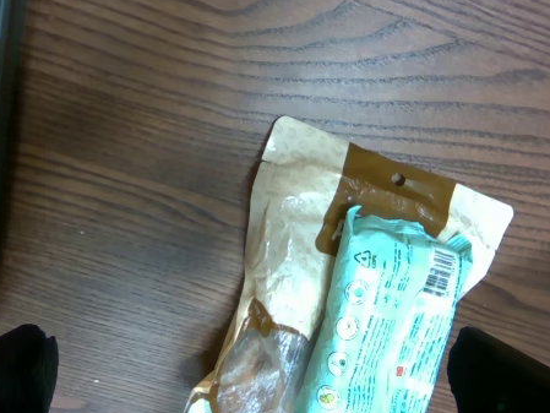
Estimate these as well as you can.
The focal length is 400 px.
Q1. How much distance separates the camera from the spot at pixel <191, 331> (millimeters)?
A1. 252 mm

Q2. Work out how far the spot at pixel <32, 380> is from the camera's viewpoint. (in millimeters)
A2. 82 mm

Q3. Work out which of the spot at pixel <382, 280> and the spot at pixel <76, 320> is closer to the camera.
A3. The spot at pixel <382, 280>

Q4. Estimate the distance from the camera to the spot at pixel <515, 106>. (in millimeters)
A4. 235 mm

